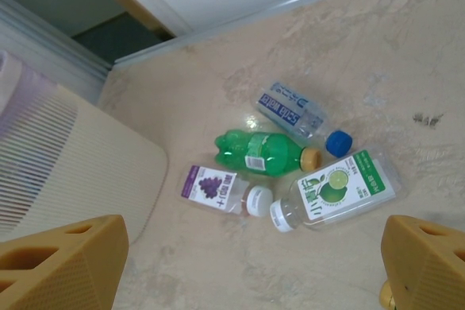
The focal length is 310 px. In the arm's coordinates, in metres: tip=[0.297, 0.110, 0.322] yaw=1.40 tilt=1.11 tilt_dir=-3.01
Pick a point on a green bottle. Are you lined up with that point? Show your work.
Green bottle: pixel (258, 153)
Spot straight below the gripper: (409, 289)
Error right in the image ≈ -0.143 m
Error up in the image ≈ 0.162 m
Image right, in the arm's axes = (cos(yaw), sin(yaw)) = (cos(1.40), sin(1.40)) = (0.170, 0.985)
Image up, in the arm's axes = (-sin(yaw), cos(yaw)) = (-0.985, 0.170)
Move = error right × image right + error up × image up = -0.143 × (0.170, 0.985) + 0.162 × (-0.985, 0.170) = (-0.184, -0.113) m
Goal = tip + move = (0.297, 0.110) + (-0.184, -0.113) = (0.113, -0.003) m
Length of the move = √((-0.184)² + (-0.113)²) = 0.216 m
Lined up (within 0.02 m)? 0.216 ≥ 0.02, so no
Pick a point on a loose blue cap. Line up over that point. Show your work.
Loose blue cap: pixel (339, 143)
Spot straight below the gripper: (409, 289)
Error right in the image ≈ -0.039 m
Error up in the image ≈ 0.159 m
Image right, in the arm's axes = (cos(yaw), sin(yaw)) = (cos(1.40), sin(1.40)) = (0.170, 0.985)
Image up, in the arm's axes = (-sin(yaw), cos(yaw)) = (-0.985, 0.170)
Move = error right × image right + error up × image up = -0.039 × (0.170, 0.985) + 0.159 × (-0.985, 0.170) = (-0.163, -0.011) m
Goal = tip + move = (0.297, 0.110) + (-0.163, -0.011) = (0.134, 0.099) m
Length of the move = √((-0.163)² + (-0.011)²) = 0.163 m
Lined up to begin with (within 0.02 m)? 0.163 ≥ 0.02, so no
